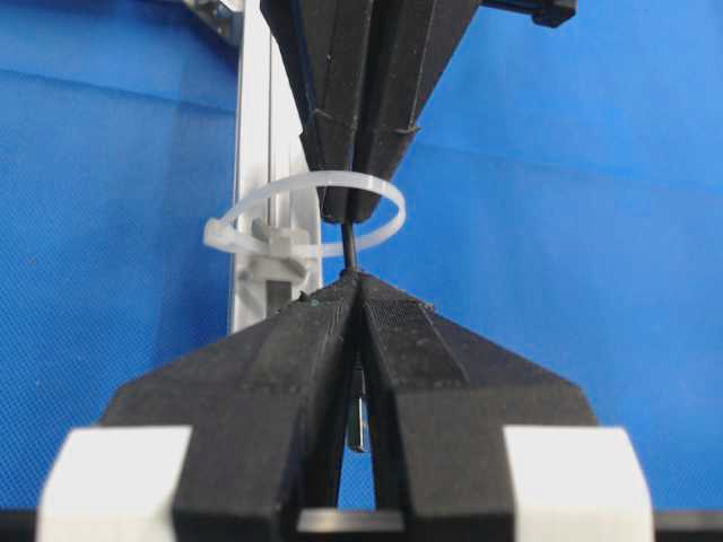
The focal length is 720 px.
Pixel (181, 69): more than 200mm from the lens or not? Yes
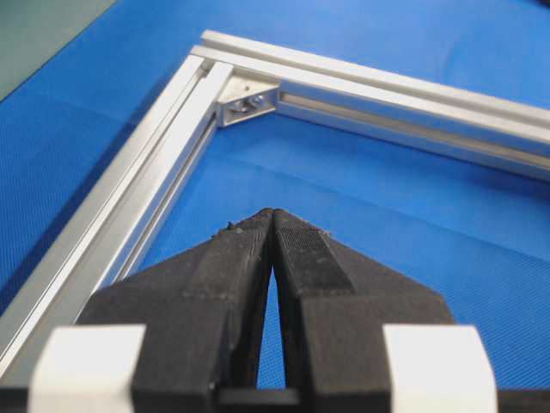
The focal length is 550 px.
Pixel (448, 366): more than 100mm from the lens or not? No
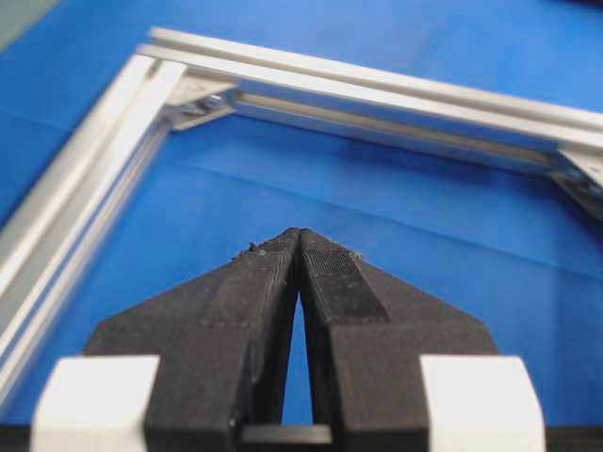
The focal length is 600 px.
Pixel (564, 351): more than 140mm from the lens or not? Yes
